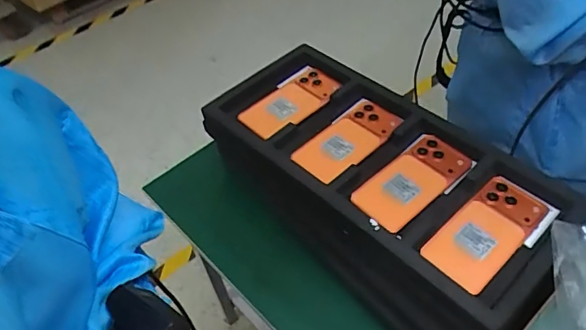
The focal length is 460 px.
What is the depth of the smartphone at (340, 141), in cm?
65.0
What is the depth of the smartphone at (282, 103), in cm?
71.1
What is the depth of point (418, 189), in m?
0.592
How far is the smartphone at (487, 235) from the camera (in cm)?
54.4
